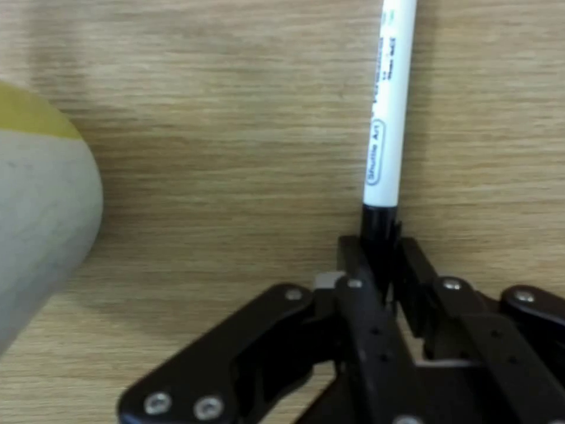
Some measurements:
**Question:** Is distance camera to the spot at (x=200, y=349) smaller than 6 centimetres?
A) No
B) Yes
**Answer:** A) No

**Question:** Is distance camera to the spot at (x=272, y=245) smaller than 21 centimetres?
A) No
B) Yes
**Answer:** B) Yes

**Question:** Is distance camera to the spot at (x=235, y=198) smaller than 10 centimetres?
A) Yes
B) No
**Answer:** B) No

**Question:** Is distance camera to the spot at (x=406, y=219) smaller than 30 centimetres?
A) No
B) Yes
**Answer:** B) Yes

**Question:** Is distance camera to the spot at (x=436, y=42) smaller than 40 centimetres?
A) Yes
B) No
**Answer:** A) Yes

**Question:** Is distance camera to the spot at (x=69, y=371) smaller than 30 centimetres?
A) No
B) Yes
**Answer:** B) Yes

